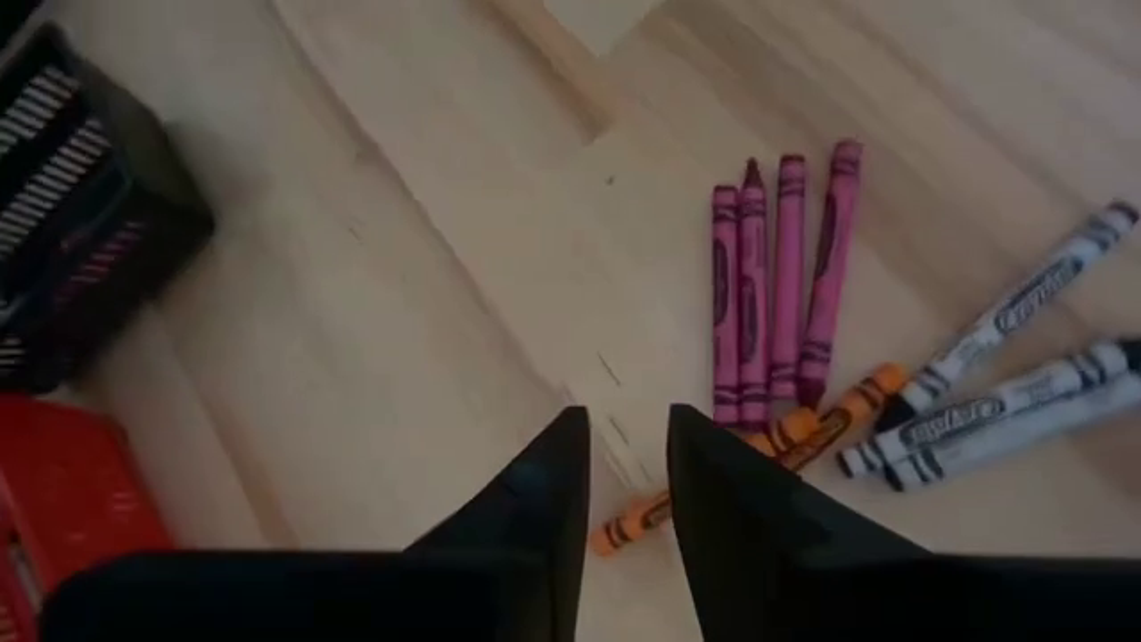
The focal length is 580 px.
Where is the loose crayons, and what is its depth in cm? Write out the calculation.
Pixel: (785, 295)
Edges: (781, 400), (796, 153)
Span in the image = √((796 - 781)² + (400 - 153)²) = 247 px
Real span ≈ 8.3 cm
Distance = focal length · real span / span in the image = 580 · 8.3 / 247 = 19.5 cm
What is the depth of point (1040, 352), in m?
0.17
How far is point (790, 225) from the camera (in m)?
0.19
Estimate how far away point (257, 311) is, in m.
0.27
